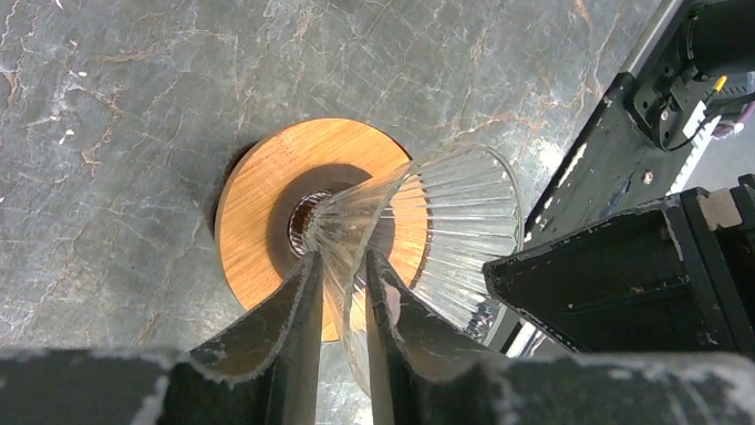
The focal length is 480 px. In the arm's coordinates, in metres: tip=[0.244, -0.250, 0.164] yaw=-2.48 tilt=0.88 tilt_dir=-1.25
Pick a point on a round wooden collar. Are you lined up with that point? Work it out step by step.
Round wooden collar: pixel (326, 154)
Where the gripper would land, going straight down: (292, 235)
Offset right in the picture ≈ 0.015 m
Offset up in the picture ≈ 0.034 m
Picture right, in the arm's axes = (cos(yaw), sin(yaw)) = (cos(-2.48), sin(-2.48)) = (-0.789, -0.614)
Picture up, in the arm's axes = (-sin(yaw), cos(yaw)) = (0.614, -0.789)
Move = offset right × picture right + offset up × picture up = 0.015 × (-0.789, -0.614) + 0.034 × (0.614, -0.789) = (0.009, -0.036) m
New position = tip + move = (0.244, -0.250) + (0.009, -0.036) = (0.253, -0.286) m
Length of the move = √(0.009² + (-0.036)²) = 0.037 m
Lined up (within 0.02 m)? 0.037 ≥ 0.02, so no
